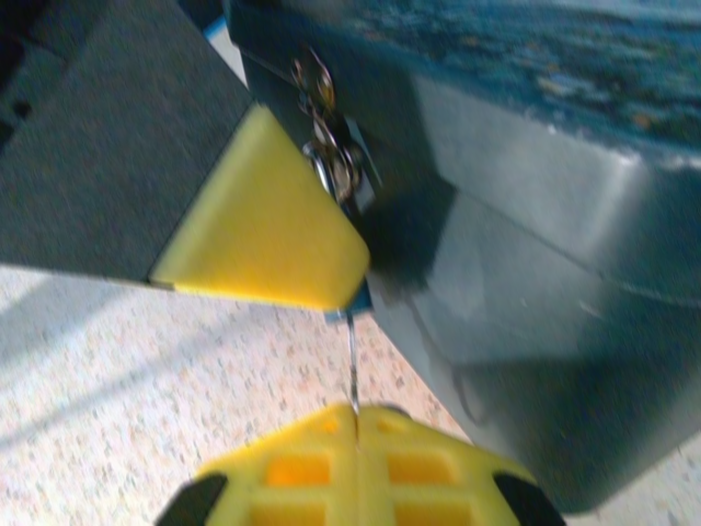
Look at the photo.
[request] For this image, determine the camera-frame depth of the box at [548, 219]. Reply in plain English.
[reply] The box at [548, 219] lies at roughly 53 millimetres from the camera.
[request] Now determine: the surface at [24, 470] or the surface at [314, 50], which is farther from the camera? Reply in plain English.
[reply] Of the surface at [24, 470] and the surface at [314, 50], the one farther from the camera is the surface at [24, 470].
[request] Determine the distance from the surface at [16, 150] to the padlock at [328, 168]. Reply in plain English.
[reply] The Euclidean distance from the surface at [16, 150] to the padlock at [328, 168] measures 60 millimetres.
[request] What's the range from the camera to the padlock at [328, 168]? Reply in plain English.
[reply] In camera coordinates, the padlock at [328, 168] has a depth of 104 millimetres.
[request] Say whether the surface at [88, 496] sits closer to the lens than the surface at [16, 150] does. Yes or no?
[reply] No
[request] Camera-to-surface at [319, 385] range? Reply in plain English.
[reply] The camera depth at the surface at [319, 385] is 181 millimetres.
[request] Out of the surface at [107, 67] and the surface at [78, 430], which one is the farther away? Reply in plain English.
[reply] Ranking the surface at [107, 67] and the surface at [78, 430] by depth, the farther comes out as the surface at [78, 430].
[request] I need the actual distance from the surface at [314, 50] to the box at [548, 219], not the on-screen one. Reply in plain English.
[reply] The surface at [314, 50] and the box at [548, 219] are 65 millimetres apart.
